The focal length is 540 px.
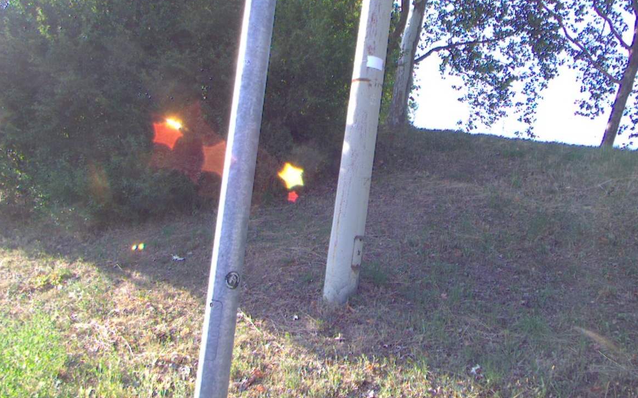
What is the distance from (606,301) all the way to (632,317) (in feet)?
1.30

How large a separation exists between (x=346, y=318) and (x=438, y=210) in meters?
3.75

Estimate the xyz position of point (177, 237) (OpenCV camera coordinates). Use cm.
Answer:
(-197, 54, 793)

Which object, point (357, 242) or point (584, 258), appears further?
point (584, 258)

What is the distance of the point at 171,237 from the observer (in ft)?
26.7

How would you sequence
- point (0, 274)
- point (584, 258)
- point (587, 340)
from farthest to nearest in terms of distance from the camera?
point (0, 274)
point (584, 258)
point (587, 340)

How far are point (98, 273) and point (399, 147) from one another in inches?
291

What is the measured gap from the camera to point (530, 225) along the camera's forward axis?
25.0ft

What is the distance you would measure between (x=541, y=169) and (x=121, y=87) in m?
7.56

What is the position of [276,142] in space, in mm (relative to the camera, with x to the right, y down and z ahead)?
(-727, -954, 9930)

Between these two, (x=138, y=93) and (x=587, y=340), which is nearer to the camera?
(x=587, y=340)

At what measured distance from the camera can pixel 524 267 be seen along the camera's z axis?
6.41 metres

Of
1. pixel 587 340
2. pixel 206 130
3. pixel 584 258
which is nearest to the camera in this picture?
pixel 587 340

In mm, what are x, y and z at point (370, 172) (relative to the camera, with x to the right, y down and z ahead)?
(548, -270, 5718)

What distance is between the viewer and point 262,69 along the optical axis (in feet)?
9.54

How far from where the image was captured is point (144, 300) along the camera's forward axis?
20.2 ft

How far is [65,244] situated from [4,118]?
236cm

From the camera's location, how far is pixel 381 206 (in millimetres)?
8997

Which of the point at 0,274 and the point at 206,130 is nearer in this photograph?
the point at 0,274

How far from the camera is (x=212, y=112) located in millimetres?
9796

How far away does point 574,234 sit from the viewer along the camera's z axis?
7.15 metres

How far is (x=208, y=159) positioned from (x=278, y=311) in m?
4.09

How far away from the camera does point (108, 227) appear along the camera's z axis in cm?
895
